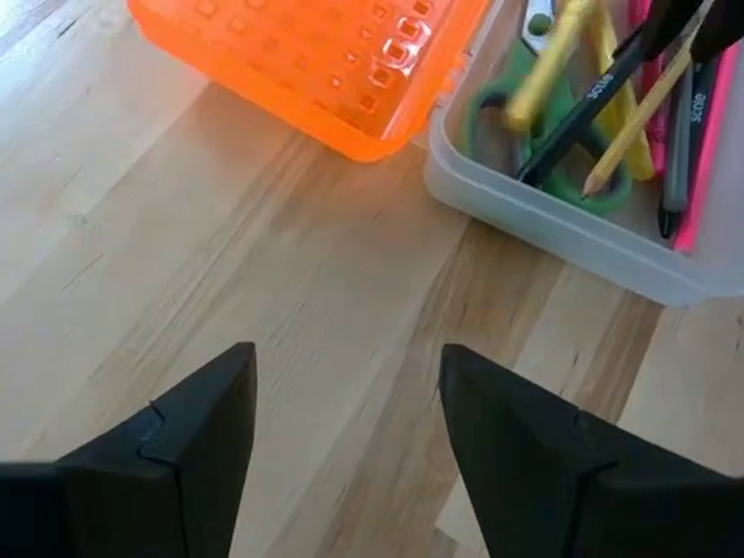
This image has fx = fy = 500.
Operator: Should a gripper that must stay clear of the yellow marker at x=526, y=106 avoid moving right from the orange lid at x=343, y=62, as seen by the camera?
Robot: yes
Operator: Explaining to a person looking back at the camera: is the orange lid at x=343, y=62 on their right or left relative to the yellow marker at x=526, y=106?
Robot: right
